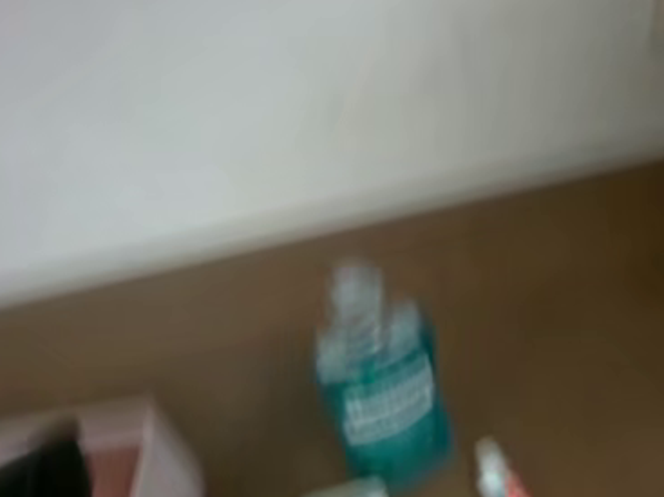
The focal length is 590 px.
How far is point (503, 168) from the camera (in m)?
0.66
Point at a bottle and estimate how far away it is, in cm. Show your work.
Location: (377, 344)
Endpoints: (321, 385), (433, 365)
Span in pixels = sqrt((433 - 321)^2 + (385 - 365)^2) = 114 px
True span: about 6.9 cm
Distance = focal length * true span / span in pixels = 590 * 6.9 / 114 = 35.7 cm
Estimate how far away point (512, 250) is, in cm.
58.0
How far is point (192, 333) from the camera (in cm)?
56.9
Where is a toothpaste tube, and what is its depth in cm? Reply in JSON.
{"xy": [496, 490], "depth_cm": 37.9}
